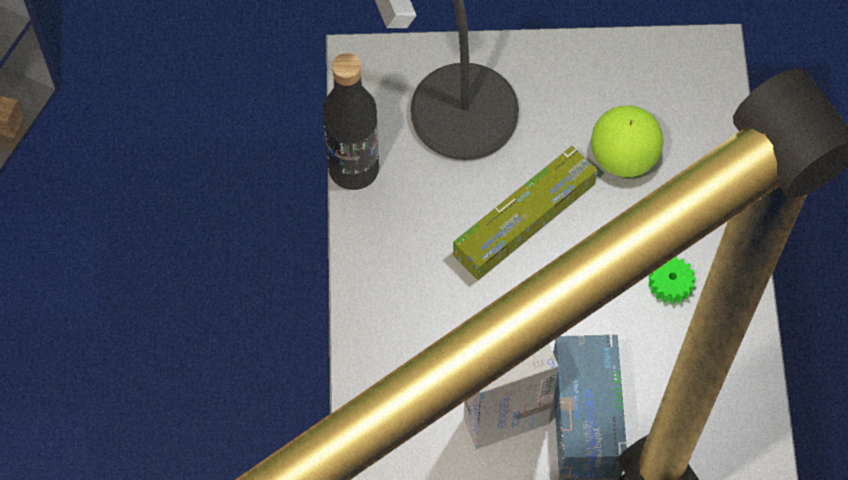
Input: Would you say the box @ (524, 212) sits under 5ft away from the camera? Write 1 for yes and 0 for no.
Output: 0
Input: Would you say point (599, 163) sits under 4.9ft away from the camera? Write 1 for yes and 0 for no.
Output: 0
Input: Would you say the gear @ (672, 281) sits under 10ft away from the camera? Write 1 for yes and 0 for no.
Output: 1
